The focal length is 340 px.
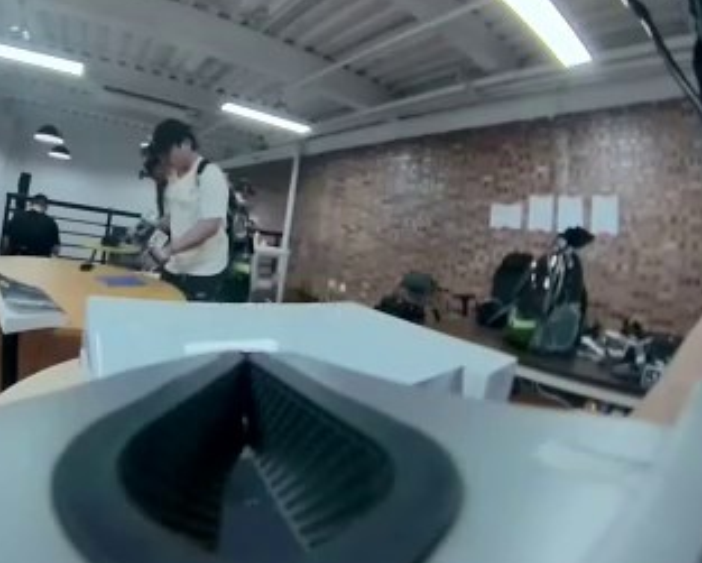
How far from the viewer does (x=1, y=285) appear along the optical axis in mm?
615

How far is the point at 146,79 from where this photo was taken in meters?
3.044

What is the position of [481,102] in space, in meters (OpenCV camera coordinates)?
(1.348, -1.618, 3.042)

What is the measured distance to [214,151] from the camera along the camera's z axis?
452.9cm

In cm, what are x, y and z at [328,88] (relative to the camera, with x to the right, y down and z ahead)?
(-13.0, -188.3, 301.8)

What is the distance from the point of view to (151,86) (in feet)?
10.240

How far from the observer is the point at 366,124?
158.01 inches

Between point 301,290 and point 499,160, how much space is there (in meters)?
3.027

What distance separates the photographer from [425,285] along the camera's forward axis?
11.392 feet

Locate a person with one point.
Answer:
(182, 209)

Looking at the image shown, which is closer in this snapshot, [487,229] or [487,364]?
[487,364]

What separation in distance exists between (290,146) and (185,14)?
112.68 inches

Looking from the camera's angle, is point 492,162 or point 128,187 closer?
point 492,162

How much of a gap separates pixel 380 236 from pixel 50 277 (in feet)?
11.137

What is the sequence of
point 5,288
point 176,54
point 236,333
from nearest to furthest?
point 236,333 < point 5,288 < point 176,54

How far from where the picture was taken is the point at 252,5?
1.980 meters

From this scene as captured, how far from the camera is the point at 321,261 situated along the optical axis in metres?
4.654

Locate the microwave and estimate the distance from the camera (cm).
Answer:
(279, 335), 37.1 cm

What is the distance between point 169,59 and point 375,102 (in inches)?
94.83
